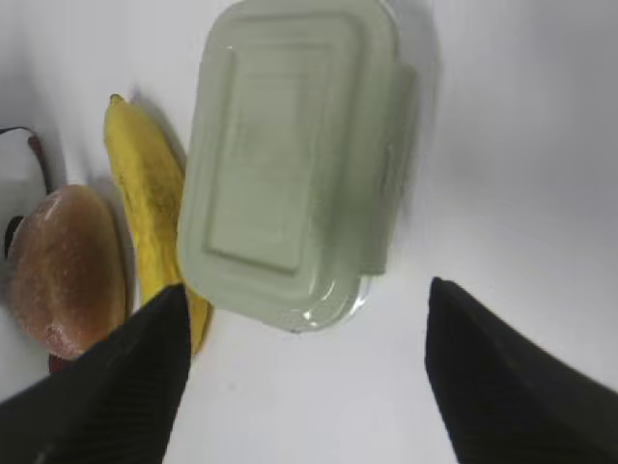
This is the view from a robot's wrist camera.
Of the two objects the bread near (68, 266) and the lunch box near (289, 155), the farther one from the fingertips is the bread.
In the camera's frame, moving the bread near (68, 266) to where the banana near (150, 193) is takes 53 mm right, 43 mm up and 13 mm back.
